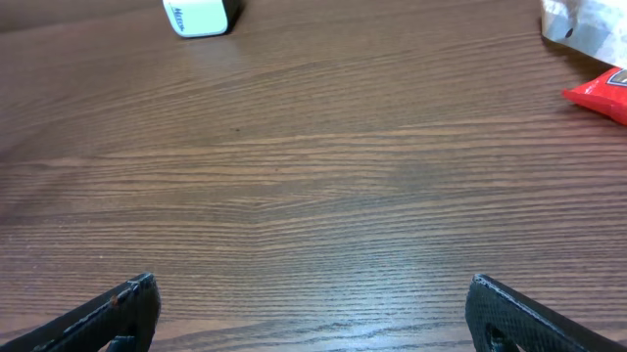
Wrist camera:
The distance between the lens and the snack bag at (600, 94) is 23.2cm.
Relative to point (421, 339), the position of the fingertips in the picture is higher.
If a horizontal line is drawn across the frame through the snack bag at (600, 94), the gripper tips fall below it.
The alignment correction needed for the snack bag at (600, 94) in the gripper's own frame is 21.2cm to the right and 2.9cm up.
